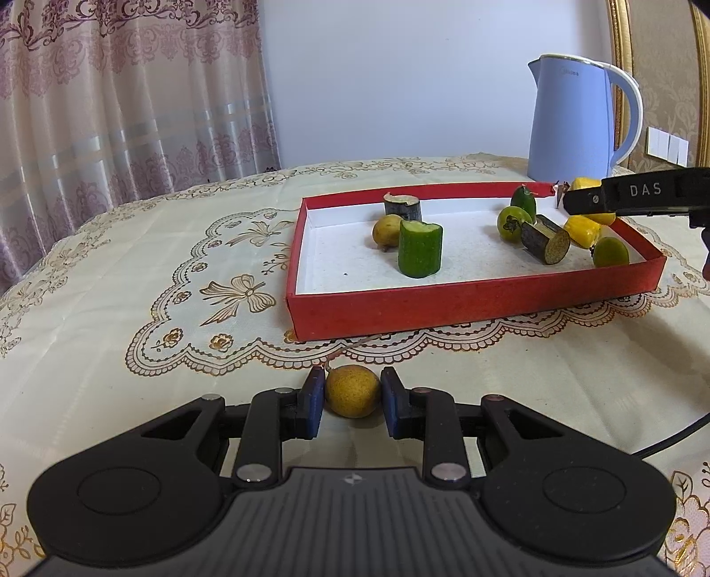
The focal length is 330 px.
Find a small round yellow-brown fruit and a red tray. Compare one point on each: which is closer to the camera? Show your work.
Small round yellow-brown fruit: pixel (351, 385), depth: about 13.6 cm
Red tray: pixel (344, 313), depth: about 18.9 cm
Depths: 13.6 < 18.9
Closer to the camera: small round yellow-brown fruit
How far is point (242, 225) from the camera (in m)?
0.38
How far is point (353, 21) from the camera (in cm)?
88.9
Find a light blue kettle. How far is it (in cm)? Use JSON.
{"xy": [573, 123], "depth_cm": 37.7}
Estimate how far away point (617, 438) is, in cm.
11.8
